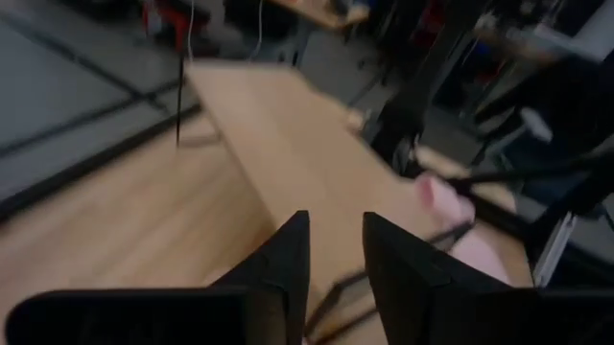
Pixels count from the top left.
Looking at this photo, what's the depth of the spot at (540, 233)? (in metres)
0.65
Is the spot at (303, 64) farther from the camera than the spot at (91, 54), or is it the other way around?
spot at (303, 64)
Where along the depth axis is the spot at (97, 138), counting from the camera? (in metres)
1.60
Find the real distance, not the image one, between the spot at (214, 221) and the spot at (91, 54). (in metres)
2.37
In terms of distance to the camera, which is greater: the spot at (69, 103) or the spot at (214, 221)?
spot at (69, 103)
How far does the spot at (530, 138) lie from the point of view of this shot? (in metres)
1.78
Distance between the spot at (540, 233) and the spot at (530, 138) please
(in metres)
1.42
